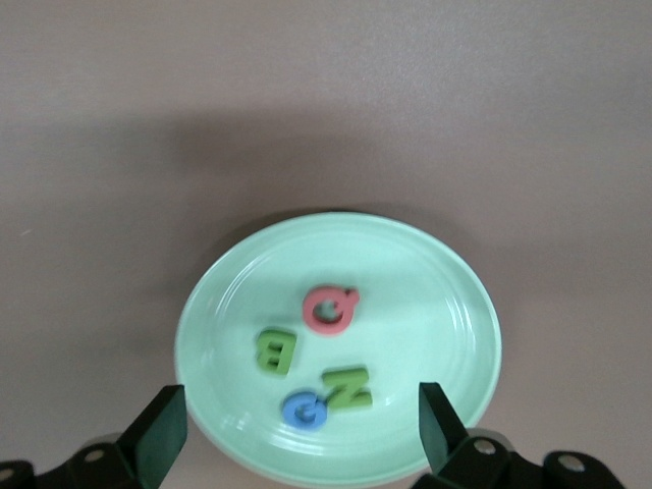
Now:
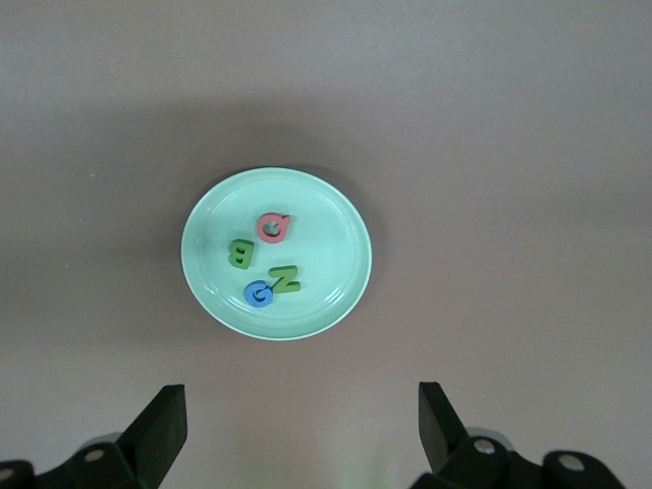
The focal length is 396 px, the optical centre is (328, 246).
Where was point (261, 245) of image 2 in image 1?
[309, 336]
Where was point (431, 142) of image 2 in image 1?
[604, 156]
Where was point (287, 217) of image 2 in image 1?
[354, 292]
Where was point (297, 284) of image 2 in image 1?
[368, 396]
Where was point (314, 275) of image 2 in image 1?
[395, 380]
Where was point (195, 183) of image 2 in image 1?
[197, 241]
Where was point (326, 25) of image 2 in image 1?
out of view
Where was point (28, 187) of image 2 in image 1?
out of view
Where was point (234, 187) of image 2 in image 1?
[264, 247]
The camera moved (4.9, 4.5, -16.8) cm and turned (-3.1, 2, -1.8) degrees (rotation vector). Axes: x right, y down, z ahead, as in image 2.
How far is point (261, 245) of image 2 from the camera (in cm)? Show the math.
Match in image 1: (309, 336)
Lens distortion: small
With the camera's turn undone = (309, 336) rotated by (3.1, -2, 1.8) degrees = (293, 313)
Parallax in y = 313 - 245 = 68 px
Pixels from centre = 313 - 246 = 67 px
Depth = (focal length * move down - pixels from centre * move ahead) / parallax = (396 * 4.5 - 67 * (-16.8)) / 68 = (1782 - (-1125.6)) / 68 = 2907.6 / 68 = 42.8 cm
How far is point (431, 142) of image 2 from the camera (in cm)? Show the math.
Match in image 1: (604, 156)
Lens distortion: small
With the camera's turn undone = (604, 156) rotated by (3.1, -2, 1.8) degrees = (590, 144)
Parallax in x = 590 - 431 = 159 px
Pixels from centre = 590 - 328 = 262 px
Depth = (focal length * move right - pixels from centre * move ahead) / parallax = (396 * 4.9 - 262 * (-16.8)) / 159 = (1940.4 - (-4401.6)) / 159 = 6342 / 159 = 39.9 cm
